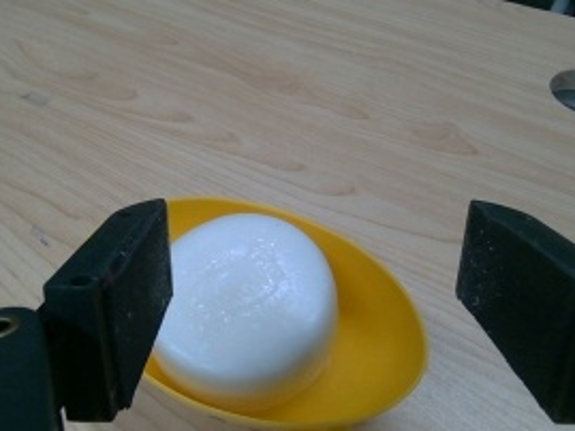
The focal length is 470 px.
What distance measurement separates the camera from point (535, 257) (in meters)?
0.079

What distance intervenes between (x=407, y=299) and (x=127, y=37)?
0.310m

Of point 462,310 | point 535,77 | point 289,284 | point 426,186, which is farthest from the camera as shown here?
point 535,77

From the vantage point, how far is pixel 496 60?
1.052 ft

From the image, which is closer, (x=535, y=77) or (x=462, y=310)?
(x=462, y=310)

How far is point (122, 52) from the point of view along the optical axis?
13.59 inches

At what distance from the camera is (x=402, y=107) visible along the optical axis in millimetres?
295

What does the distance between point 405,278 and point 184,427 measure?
117 mm

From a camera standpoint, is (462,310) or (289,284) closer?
(289,284)

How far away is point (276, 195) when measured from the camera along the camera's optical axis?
0.255m

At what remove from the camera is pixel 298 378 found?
14.1cm

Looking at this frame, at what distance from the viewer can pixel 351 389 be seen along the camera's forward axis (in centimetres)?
15.3

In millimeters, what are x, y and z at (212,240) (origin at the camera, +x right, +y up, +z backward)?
(-26, -9, -162)

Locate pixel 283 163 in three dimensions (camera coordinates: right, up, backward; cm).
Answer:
(-0.3, 3.0, -26.9)

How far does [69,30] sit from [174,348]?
1.072 feet

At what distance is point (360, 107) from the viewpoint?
29.7 centimetres

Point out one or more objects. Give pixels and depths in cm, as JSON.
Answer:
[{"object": "white round block", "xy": [246, 301], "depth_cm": 14.7}, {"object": "shallow yellow bowl", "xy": [381, 333], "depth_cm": 15.9}]

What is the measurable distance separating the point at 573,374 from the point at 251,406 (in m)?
0.094
